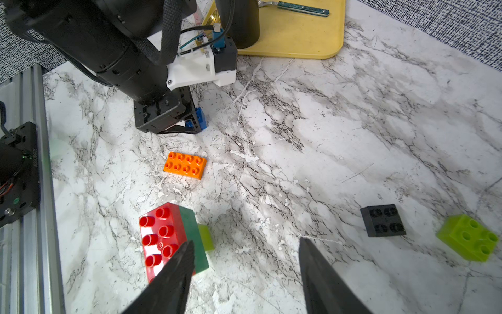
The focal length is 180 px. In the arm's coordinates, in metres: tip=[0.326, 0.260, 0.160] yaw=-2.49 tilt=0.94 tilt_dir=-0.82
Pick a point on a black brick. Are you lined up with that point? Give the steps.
Black brick: at (383, 220)
Going straight down, the gripper lands at: (259, 249)
Offset right in the picture ≈ 0.146 m
Offset up in the picture ≈ 0.031 m
Picture right, in the arm's axes = (cos(yaw), sin(yaw)) = (cos(-2.49), sin(-2.49)) = (-0.795, -0.606)
Picture up, in the arm's axes = (-sin(yaw), cos(yaw)) = (0.606, -0.795)
Move = offset right · picture right + offset up · picture up = 0.146 · (-0.795, -0.606) + 0.031 · (0.606, -0.795) = (-0.097, -0.113) m
New position = tip + move = (0.326, 0.260) + (-0.097, -0.113) = (0.229, 0.147) m
Distance to move = √((-0.097)² + (-0.113)²) = 0.149 m
Lined up (within 0.02 m)? 0.149 ≥ 0.02, so no
